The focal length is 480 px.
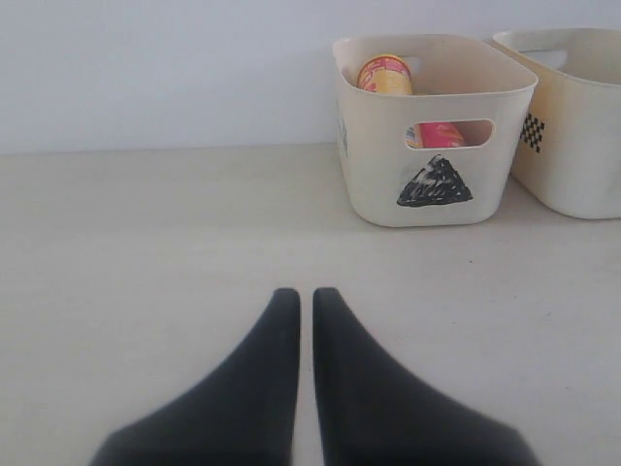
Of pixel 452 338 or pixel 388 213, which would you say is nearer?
pixel 452 338

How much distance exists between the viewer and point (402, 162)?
1.466 ft

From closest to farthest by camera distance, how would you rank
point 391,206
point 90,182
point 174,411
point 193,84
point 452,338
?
point 174,411 < point 452,338 < point 391,206 < point 90,182 < point 193,84

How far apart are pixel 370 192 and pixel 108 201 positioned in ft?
0.944

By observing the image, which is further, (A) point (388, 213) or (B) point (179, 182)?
(B) point (179, 182)

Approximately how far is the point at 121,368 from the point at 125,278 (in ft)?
0.332

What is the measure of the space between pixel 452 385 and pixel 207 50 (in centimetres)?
48.6

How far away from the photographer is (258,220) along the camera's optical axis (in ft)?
1.646

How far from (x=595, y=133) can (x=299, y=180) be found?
31.0 cm

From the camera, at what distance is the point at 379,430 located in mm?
58

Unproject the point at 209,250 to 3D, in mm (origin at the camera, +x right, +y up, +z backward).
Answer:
(-95, -38, -454)

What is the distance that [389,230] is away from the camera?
0.489 meters

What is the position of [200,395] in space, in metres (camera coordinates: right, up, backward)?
(-0.016, -0.026, -0.069)

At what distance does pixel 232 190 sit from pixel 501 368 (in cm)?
33.9

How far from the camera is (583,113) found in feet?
1.462

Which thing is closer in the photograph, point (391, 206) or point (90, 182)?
point (391, 206)

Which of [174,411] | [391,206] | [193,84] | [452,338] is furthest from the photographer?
[193,84]

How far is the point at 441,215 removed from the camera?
48.4 cm

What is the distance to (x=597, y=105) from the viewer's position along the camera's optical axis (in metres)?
0.434

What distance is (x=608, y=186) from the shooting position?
473mm

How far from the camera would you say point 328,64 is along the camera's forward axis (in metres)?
0.635

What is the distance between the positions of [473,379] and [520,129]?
0.237 m

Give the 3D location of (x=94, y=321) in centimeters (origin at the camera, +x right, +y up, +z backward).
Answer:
(-16.7, -8.6, -37.6)
